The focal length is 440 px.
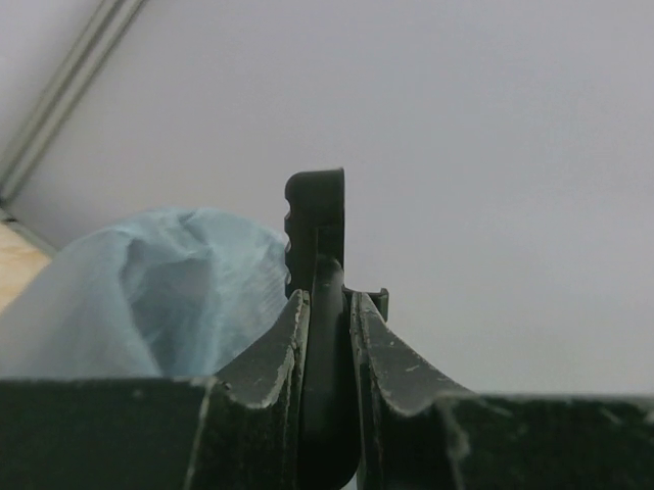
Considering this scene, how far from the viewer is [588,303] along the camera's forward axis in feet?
2.15

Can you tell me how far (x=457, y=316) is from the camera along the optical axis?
67.9 centimetres

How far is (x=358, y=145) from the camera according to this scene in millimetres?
592

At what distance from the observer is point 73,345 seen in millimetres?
218

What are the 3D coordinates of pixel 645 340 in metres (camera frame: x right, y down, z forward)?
(0.494, 0.148, 0.672)

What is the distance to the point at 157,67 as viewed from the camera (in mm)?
572

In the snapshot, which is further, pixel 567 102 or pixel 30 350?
pixel 567 102

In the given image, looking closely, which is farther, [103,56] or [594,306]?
[594,306]

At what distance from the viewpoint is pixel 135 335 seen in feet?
0.71

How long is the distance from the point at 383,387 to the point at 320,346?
3.8 cm

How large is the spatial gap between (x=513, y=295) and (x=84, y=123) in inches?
26.08

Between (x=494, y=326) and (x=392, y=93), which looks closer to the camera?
(x=392, y=93)

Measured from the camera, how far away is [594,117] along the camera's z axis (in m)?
0.56

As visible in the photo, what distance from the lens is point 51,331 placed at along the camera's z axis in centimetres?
22.4

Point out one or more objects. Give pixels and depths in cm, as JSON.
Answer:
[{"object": "scoop handle", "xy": [328, 337], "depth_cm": 11.6}]

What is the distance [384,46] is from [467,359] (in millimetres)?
486

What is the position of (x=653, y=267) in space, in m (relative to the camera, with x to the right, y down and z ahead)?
(0.474, 0.033, 0.628)

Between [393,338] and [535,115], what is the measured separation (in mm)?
554
